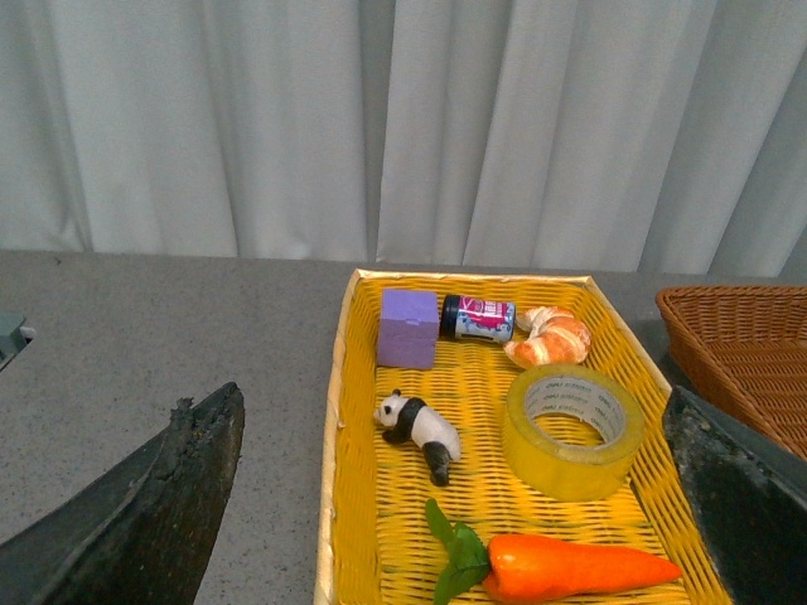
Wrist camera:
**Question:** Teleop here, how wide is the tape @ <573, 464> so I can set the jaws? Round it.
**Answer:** 0.11 m

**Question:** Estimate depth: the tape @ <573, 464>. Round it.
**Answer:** 0.38 m

